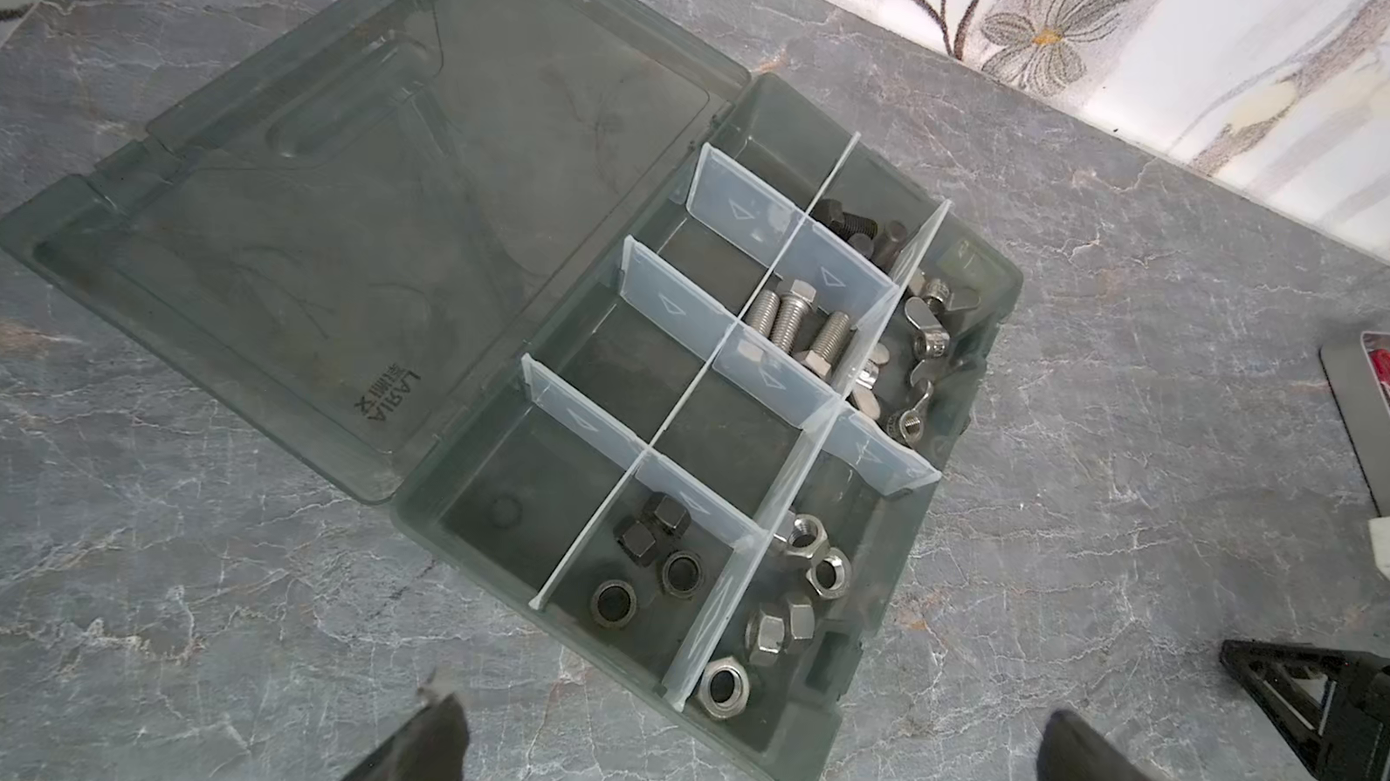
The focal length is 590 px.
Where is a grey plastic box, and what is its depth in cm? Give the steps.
Position in the image: (443, 238)
Opposite edges: (243, 62), (916, 532)
Size in the image = sqrt((916 - 243)^2 + (532 - 62)^2) = 821 px
True size: about 40.5 cm
Distance = focal length * true size / size in the image = 590 * 40.5 / 821 = 29.1 cm
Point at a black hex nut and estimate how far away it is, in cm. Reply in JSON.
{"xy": [664, 510], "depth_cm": 27.8}
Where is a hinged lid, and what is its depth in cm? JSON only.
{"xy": [344, 227], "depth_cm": 29.2}
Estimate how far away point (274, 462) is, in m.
0.256
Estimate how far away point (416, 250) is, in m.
0.299
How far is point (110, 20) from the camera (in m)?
0.292
